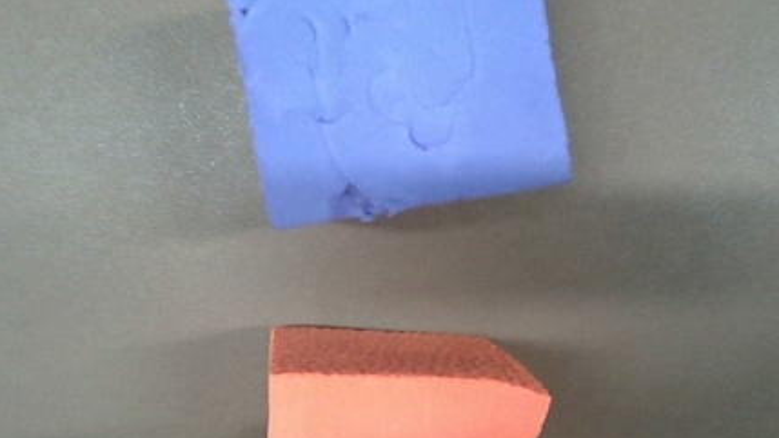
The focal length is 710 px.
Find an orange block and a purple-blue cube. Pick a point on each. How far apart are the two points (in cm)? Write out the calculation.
Orange block: at (393, 426), depth ≈ 14.3 cm
Purple-blue cube: at (389, 20), depth ≈ 13.6 cm
Gap in the image plane ≈ 8.0 cm
Depth gap = 14.3 − 13.6 = 0.7 cm
Total distance = √(gap in the image plane² + depth gap²) = √(8.0² + 0.7²) = 8.0 cm
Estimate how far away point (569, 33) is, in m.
0.20
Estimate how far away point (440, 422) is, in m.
0.14
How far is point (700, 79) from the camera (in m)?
0.20
